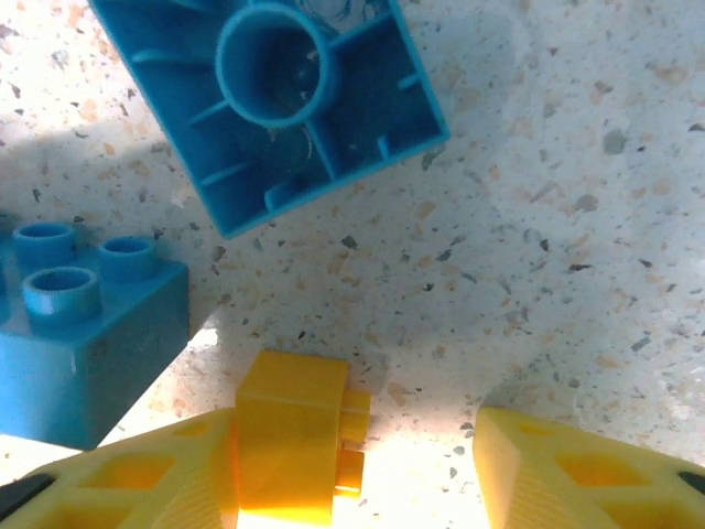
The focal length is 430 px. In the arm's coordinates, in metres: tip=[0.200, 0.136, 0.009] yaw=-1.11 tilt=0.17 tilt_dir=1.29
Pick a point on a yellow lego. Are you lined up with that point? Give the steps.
Yellow lego: pixel (292, 446)
Where the gripper would land: (360, 429)
Error right in the picture ~ -0.012 m
Error up in the picture ~ 0.006 m (measured parallel to the ground, though from here the point appears below the landing spot)
Picture right, in the arm's axes = (cos(yaw), sin(yaw)) = (cos(-1.11), sin(-1.11)) = (0.445, -0.896)
Picture up, in the arm's axes = (-sin(yaw), cos(yaw)) = (0.896, 0.445)
Move = error right * picture right + error up * picture up = -0.012 * (0.445, -0.896) + 0.006 * (0.896, 0.445) = (0.000, 0.013) m
Target = tip + move = (0.200, 0.136) + (0.000, 0.013) = (0.200, 0.149) m
Length of the move = sqrt(0.000**2 + 0.013**2) = 0.013 m
Lined up (within 0.02 m)? 0.013 < 0.02, so yes
